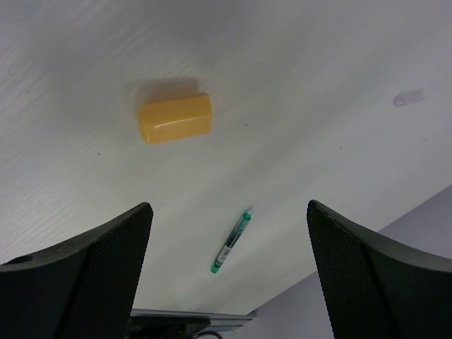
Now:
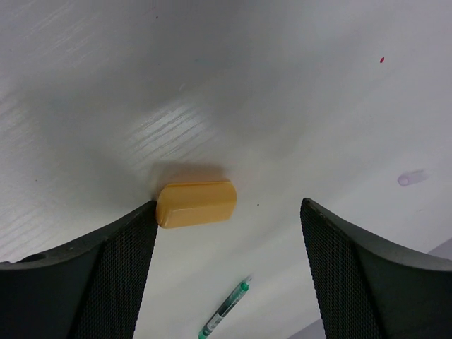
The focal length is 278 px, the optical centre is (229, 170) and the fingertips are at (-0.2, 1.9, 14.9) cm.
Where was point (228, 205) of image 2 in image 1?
[207, 116]
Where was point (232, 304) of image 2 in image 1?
[238, 234]
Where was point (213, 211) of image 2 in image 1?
[193, 122]
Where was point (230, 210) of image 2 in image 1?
[210, 122]
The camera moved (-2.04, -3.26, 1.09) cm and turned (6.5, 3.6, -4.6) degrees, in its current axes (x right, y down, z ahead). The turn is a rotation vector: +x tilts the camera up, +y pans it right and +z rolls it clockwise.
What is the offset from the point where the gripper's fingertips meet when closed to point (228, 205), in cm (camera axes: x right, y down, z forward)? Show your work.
Match in image 1: (207, 116)
Lens distortion: small
Corrected for the turn = (207, 116) rotated by (-6.5, -3.6, 4.6) degrees = (193, 146)
Parallax in y = 146 − 205 = -59 px
Pixels from centre = 146 − 170 = -24 px
Depth = (focal length × move down − pixels from centre × move ahead) ÷ parallax = (278 × (-3.26) − (-24) × 1.09) ÷ (-59) = (-906.28 − (-26.16)) ÷ (-59) = -880.12 ÷ (-59) = 14.9 cm
Right of the camera = (x − centre x) × depth ÷ focal length = (228 − 229) × 14.9 ÷ 278 = -0.1 cm
Down from the camera = (y − centre y) × depth ÷ focal length = (205 − 170) × 14.9 ÷ 278 = 1.9 cm
From the fingertips = (right, down, depth) − fingertips = (-0.1, 1.9, 14.9) − (-0.2, 1.9, 14.9) = (0.1, 0.0, 0.0) cm
Would closing now pinch that exact spot? yes
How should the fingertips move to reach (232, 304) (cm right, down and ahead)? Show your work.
Match in image 1: (238, 234)
Lens distortion: small
Corrected for the turn = (238, 234) rotated by (-6.5, -3.6, 4.6) degrees = (214, 268)
Parallax in y = 268 − 304 = -36 px
Pixels from centre = 268 − 170 = 98 px
Depth = (focal length × move down − pixels from centre × move ahead) ÷ parallax = (278 × (-3.26) − 98 × 1.09) ÷ (-36) = (-906.28 − 106.82) ÷ (-36) = -1013.1 ÷ (-36) = 28.1 cm
Right of the camera = (x − centre x) × depth ÷ focal length = (232 − 229) × 28.1 ÷ 278 = 0.3 cm
Down from the camera = (y − centre y) × depth ÷ focal length = (304 − 170) × 28.1 ÷ 278 = 13.5 cm
From the fingertips = (right, down, depth) − fingertips = (0.3, 13.5, 28.1) − (-0.2, 1.9, 14.9) = (0.5, 11.6, 13.2) cm
Would closing now pinch that exact spot? no
